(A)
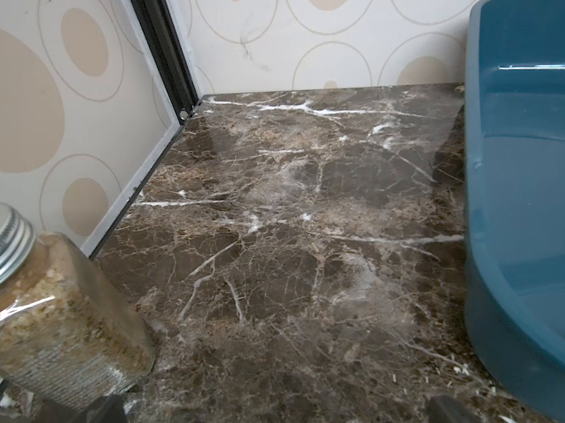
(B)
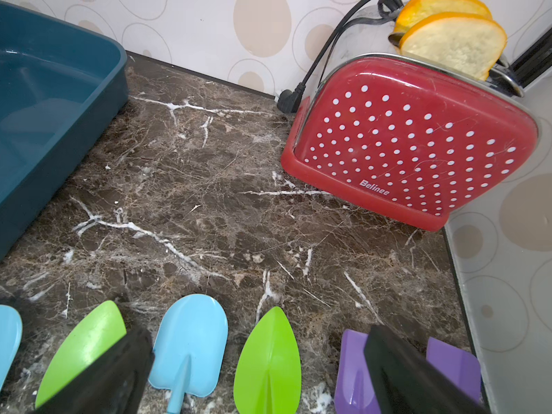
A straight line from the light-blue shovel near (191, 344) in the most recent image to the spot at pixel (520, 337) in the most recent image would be 44 centimetres long.
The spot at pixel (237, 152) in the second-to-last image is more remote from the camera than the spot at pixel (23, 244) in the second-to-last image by 21 centimetres.
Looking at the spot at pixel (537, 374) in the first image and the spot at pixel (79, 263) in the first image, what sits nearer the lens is the spot at pixel (537, 374) in the first image.
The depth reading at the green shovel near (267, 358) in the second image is 25 centimetres.
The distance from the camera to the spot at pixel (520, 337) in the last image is 35 centimetres.
